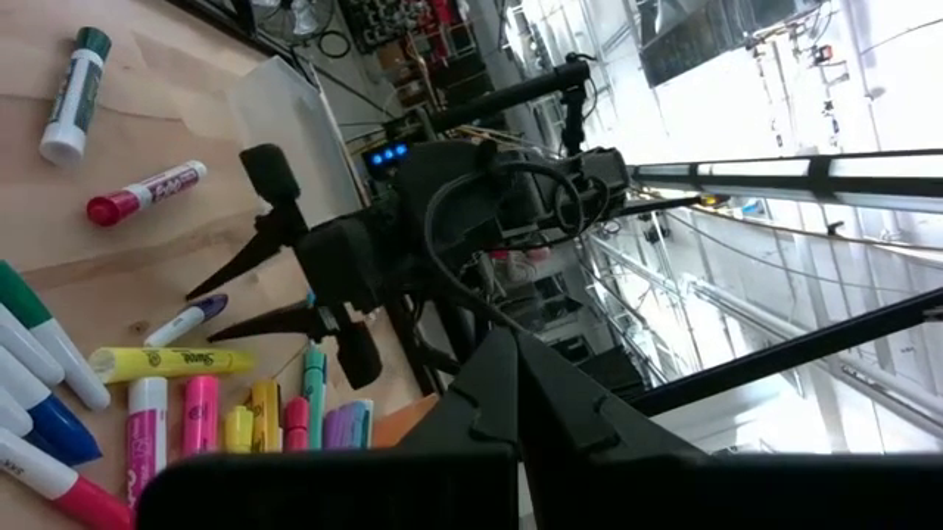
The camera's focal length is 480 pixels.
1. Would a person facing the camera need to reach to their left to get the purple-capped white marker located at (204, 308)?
No
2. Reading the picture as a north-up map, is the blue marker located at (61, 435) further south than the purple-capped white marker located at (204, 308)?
Yes
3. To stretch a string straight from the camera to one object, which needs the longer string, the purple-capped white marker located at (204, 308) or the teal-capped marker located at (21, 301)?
The purple-capped white marker
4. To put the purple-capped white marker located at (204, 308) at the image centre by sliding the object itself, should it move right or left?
Right
